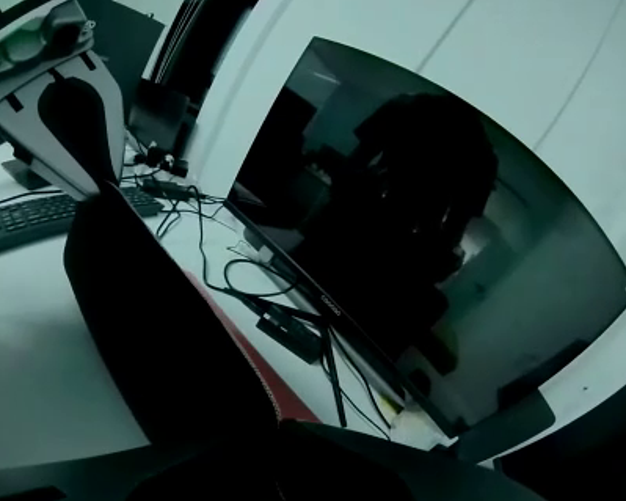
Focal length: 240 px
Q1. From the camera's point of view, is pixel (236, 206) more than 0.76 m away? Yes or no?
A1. no

